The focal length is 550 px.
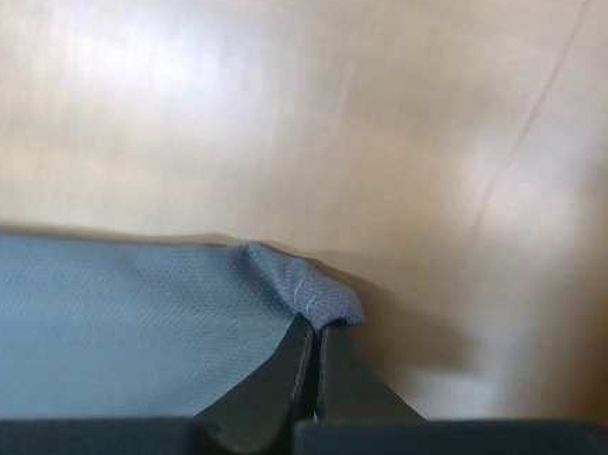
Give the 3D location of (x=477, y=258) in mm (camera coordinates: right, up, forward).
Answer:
(46, -8, 142)

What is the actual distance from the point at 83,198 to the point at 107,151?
0.01 m

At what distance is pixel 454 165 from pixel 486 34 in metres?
0.03

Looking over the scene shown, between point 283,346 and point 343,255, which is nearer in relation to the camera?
point 283,346

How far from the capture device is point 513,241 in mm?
139

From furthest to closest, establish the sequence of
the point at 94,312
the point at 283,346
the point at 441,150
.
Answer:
the point at 94,312
the point at 441,150
the point at 283,346

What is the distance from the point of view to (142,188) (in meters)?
0.16

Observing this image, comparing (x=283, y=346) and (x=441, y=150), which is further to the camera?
(x=441, y=150)

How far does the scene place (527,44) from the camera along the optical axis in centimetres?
13.1

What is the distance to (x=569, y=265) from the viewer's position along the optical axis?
5.42 inches

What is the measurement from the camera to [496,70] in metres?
0.13

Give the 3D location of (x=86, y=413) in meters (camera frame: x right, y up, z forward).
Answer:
(-0.068, -0.058, 0.173)

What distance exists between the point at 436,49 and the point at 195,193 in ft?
0.24

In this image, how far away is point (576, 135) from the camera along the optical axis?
0.433ft

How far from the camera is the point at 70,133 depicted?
0.514 ft

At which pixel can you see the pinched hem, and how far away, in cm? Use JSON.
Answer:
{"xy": [311, 297], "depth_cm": 13.9}

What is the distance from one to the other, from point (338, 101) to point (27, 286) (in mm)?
104

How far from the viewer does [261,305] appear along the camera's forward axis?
0.15m
